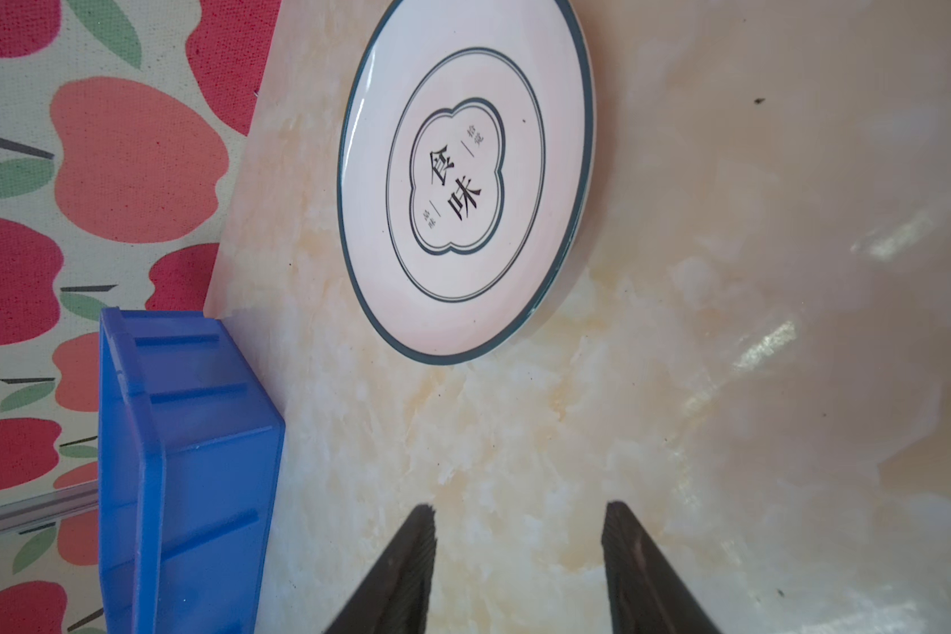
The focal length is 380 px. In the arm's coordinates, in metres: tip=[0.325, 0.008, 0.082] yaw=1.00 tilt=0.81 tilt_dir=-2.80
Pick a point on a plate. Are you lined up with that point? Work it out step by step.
Plate: pixel (468, 129)
Where the gripper would land if it went straight down: (627, 444)
Error right in the picture ≈ -0.078 m
Error up in the picture ≈ 0.132 m
Picture right, in the arm's axes = (cos(yaw), sin(yaw)) = (cos(1.00), sin(1.00)) = (0.540, 0.841)
Picture up, in the arm's axes = (-sin(yaw), cos(yaw)) = (-0.841, 0.540)
Move = error right × picture right + error up × picture up = -0.078 × (0.540, 0.841) + 0.132 × (-0.841, 0.540) = (-0.153, 0.006) m
Goal = tip + move = (0.325, 0.008) + (-0.153, 0.006) = (0.172, 0.014) m
Distance to move = √((-0.153)² + 0.006²) = 0.153 m
Lined up (within 0.02 m)? 0.153 ≥ 0.02, so no
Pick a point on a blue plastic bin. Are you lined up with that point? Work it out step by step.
Blue plastic bin: pixel (191, 427)
Where the gripper would land if it went straight down: (627, 444)
Error right in the picture ≈ -0.332 m
Error up in the picture ≈ -0.040 m, after correcting for the viewing angle (in raw pixels, the point is above the landing spot)
Picture right, in the arm's axes = (cos(yaw), sin(yaw)) = (cos(1.00), sin(1.00)) = (0.540, 0.841)
Picture up, in the arm's axes = (-sin(yaw), cos(yaw)) = (-0.841, 0.540)
Move = error right × picture right + error up × picture up = -0.332 × (0.540, 0.841) + (-0.040) × (-0.841, 0.540) = (-0.146, -0.301) m
Goal = tip + move = (0.325, 0.008) + (-0.146, -0.301) = (0.179, -0.293) m
Distance to move = √((-0.146)² + (-0.301)²) = 0.335 m
Lined up (within 0.02 m)? 0.335 ≥ 0.02, so no
